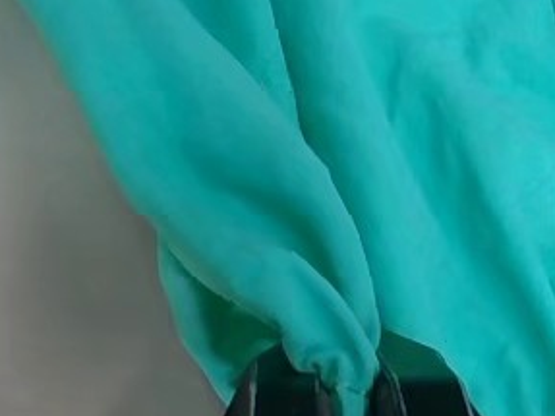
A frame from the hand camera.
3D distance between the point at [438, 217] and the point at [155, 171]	2 inches.
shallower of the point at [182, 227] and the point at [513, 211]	The point at [182, 227].
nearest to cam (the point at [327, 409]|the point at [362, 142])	The point at [327, 409].
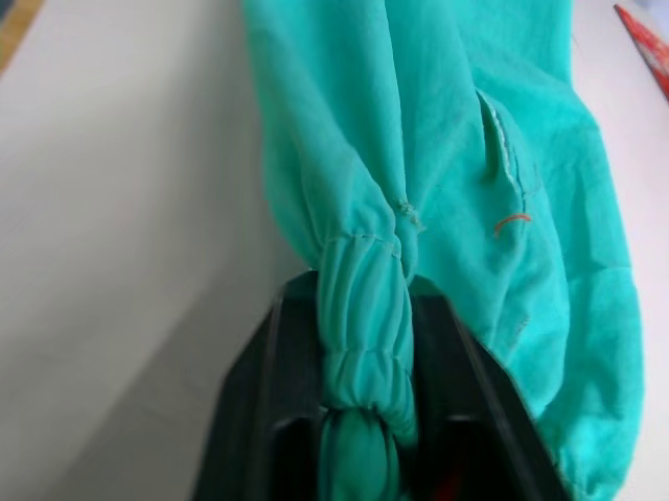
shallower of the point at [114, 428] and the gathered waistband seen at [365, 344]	The gathered waistband seen at [365, 344].
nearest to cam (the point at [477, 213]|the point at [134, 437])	The point at [134, 437].
